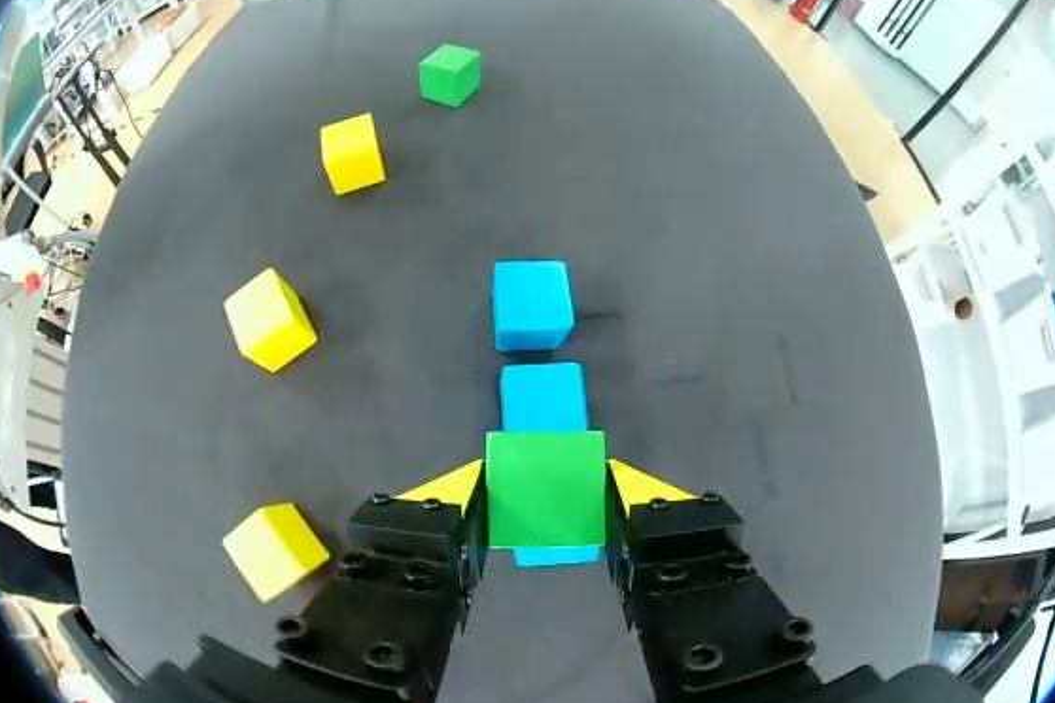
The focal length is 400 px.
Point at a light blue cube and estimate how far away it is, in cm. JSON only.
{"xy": [534, 301], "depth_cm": 15.7}
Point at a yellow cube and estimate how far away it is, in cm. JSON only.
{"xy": [273, 547], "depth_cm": 10.1}
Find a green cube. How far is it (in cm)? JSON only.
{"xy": [545, 477], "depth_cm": 8.9}
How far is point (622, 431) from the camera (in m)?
0.171
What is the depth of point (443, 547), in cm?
6.3
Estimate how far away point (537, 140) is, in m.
0.225
